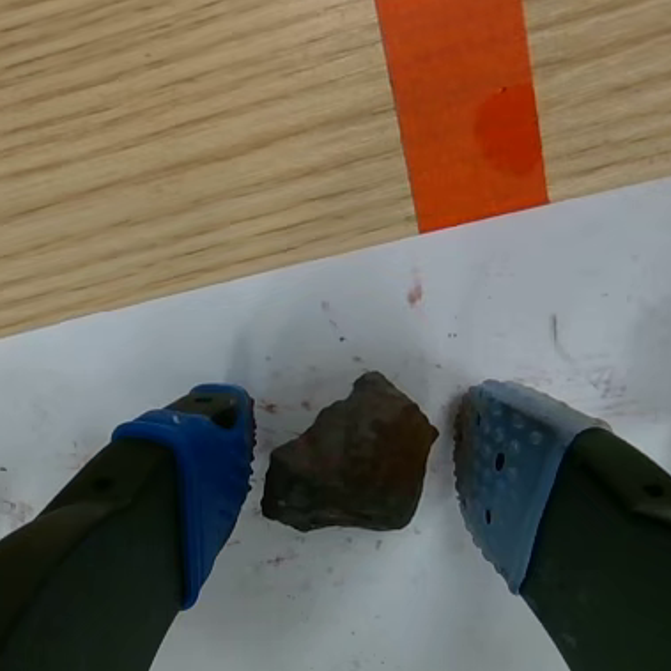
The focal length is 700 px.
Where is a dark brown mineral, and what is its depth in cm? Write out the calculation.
Location: (351, 471)
Edge pixels: (294, 527), (423, 416)
Size in pixels = √((423 − 294)² + (527 − 416)²) = 170 px
Physical size ≈ 3.2 cm
Depth = focal length × physical size / size in pixels = 700 × 3.2 / 170 = 13.2 cm
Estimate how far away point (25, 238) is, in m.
0.11
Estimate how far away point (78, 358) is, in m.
0.12
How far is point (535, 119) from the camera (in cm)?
10.2
